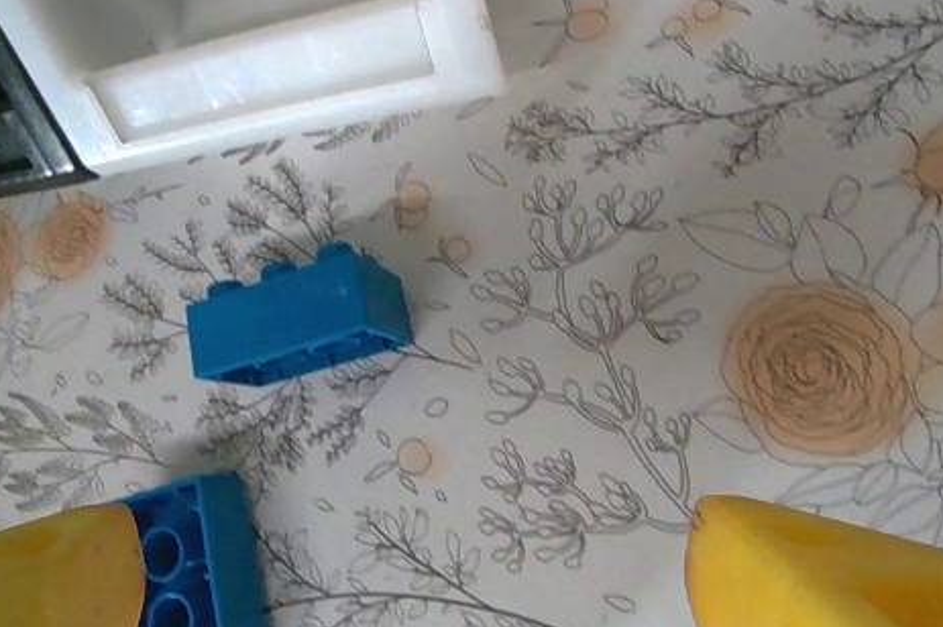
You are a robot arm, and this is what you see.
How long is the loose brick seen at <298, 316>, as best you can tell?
roughly 5.5 cm
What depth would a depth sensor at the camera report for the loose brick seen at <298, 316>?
roughly 18.9 cm
